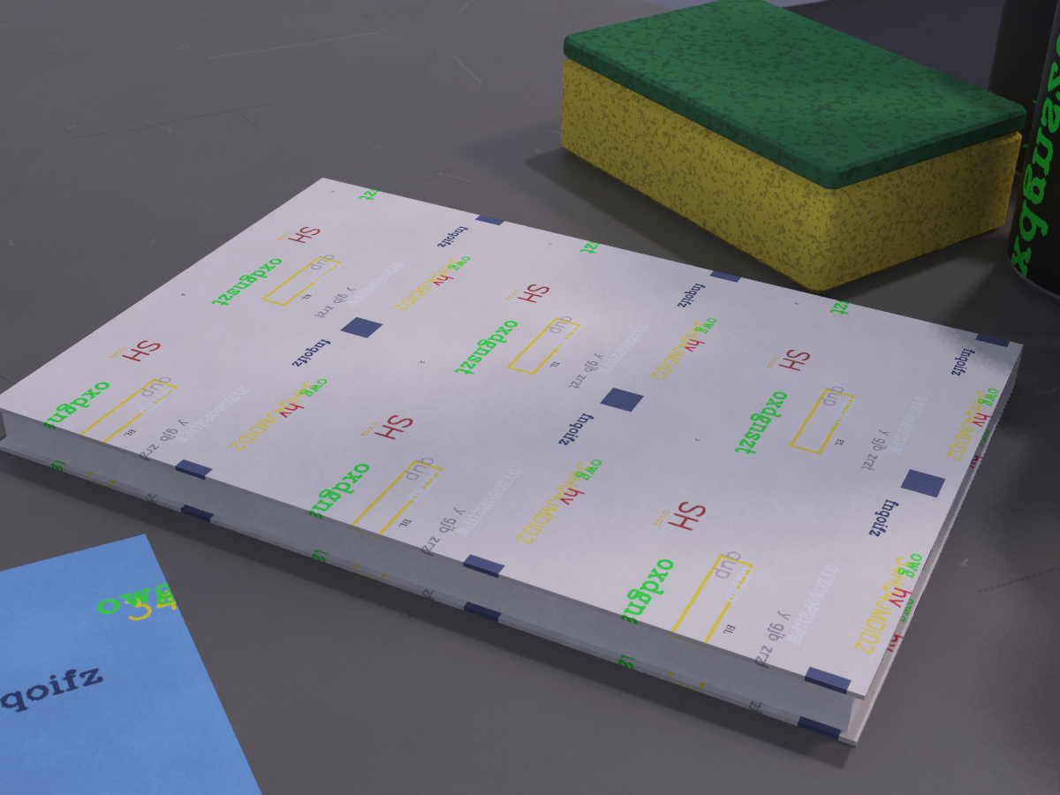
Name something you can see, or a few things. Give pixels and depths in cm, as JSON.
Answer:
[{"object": "book", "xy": [548, 438], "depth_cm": 30.9}]

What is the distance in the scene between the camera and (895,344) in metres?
0.343

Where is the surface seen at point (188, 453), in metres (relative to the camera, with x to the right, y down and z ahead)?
(-0.067, 0.011, 0.303)

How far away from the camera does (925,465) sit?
0.304m

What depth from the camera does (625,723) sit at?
0.258 metres

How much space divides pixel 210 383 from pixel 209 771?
0.121 m

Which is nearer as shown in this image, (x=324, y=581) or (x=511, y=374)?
(x=324, y=581)

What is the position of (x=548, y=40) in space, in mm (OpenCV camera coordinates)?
(6, -125, 537)

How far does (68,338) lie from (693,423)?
0.150 meters

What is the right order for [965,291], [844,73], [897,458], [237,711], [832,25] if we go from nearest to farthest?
1. [237,711]
2. [897,458]
3. [965,291]
4. [844,73]
5. [832,25]

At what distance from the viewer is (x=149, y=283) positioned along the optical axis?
384 millimetres

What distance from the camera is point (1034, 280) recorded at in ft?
1.251

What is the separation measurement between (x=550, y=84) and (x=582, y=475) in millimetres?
235

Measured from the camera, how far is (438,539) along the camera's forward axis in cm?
28.1

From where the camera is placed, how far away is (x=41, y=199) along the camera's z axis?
1.390ft

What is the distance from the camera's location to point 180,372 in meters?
0.328

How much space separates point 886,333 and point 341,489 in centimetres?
13.2

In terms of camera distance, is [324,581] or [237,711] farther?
[324,581]
